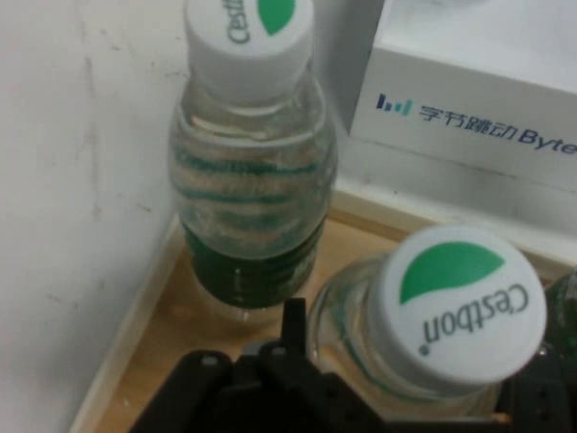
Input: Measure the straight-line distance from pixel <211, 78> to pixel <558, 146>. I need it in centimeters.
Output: 22.7cm.
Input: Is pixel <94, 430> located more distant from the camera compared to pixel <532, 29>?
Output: No.
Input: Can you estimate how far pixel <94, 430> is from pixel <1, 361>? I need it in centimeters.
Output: 6.0cm.
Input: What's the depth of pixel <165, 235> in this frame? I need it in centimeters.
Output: 31.7cm.
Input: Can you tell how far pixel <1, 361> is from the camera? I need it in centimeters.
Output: 29.2cm.
